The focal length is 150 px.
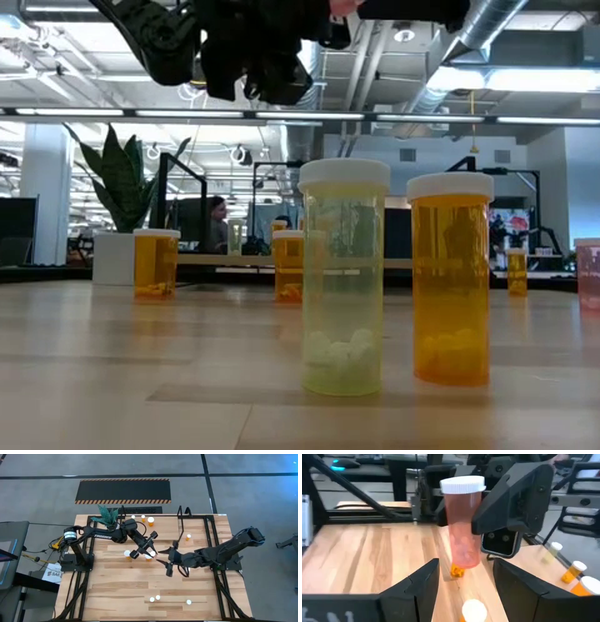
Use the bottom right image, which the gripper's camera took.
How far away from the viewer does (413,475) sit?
844mm

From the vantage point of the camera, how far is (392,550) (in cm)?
46.7

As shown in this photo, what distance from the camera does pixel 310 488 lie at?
1.432 ft

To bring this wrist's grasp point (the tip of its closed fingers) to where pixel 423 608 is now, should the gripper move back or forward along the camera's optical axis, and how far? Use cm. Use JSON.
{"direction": "back", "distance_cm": 4.0}

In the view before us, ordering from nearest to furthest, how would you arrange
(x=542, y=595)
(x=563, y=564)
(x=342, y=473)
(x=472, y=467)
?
(x=542, y=595) → (x=472, y=467) → (x=563, y=564) → (x=342, y=473)

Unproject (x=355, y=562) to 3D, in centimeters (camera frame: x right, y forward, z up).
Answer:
(-26.8, 41.2, -6.5)

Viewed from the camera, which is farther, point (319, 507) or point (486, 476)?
point (319, 507)

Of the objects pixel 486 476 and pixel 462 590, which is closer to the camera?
pixel 486 476

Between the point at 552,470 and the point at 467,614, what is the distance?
25.5 centimetres

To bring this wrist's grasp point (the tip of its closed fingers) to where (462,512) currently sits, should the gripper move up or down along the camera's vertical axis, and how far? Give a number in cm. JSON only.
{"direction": "up", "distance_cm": 3.4}

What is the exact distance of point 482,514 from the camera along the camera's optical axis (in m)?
0.092

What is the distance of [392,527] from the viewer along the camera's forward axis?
0.560 meters

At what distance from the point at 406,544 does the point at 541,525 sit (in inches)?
17.11

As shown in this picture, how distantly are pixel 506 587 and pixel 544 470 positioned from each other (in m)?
0.090

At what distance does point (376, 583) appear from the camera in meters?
0.373

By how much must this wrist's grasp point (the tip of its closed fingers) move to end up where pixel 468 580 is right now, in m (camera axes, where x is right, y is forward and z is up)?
(0.031, 0.307, -0.095)

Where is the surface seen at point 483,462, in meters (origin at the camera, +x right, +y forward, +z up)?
(0.045, 0.223, 0.114)

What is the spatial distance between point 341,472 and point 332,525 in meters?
0.368

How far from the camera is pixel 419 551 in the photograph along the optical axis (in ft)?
1.570

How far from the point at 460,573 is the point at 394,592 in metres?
0.367

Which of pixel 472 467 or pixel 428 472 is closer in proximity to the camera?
pixel 472 467

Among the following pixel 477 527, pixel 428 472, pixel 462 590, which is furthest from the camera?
pixel 462 590

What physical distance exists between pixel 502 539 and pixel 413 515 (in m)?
0.474

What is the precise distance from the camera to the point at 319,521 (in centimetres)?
49.4

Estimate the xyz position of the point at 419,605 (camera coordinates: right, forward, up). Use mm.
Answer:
(-15, 65, -29)

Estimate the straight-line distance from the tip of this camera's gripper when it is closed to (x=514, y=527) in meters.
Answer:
0.051

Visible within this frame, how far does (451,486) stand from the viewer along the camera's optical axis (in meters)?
0.089
